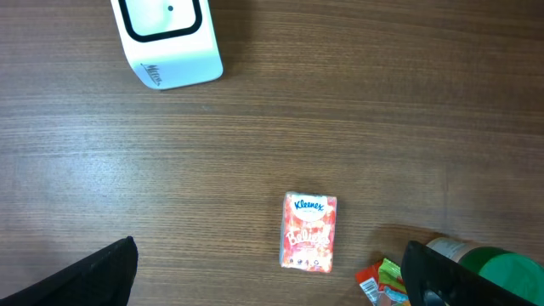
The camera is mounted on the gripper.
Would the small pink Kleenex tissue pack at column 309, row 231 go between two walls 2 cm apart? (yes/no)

No.

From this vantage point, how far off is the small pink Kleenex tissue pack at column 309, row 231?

About 27 cm.

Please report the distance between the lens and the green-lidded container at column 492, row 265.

About 22 cm.

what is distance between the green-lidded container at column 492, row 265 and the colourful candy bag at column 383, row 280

About 10 cm.

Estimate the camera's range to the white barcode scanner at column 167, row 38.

About 26 cm.

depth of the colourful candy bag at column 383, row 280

About 28 cm.

